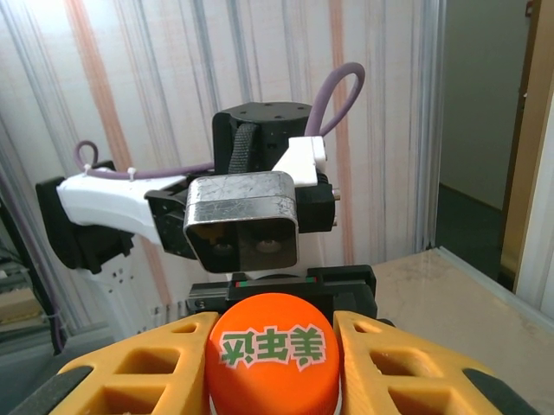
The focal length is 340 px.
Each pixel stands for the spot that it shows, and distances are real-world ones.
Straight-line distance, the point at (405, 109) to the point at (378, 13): 23.8 cm.
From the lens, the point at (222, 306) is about 17.5 cm away.
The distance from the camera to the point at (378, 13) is 77.1 cm.
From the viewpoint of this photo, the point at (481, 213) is 264.6 cm away.
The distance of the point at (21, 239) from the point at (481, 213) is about 289.2 cm.
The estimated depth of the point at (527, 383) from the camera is 58.0 cm.
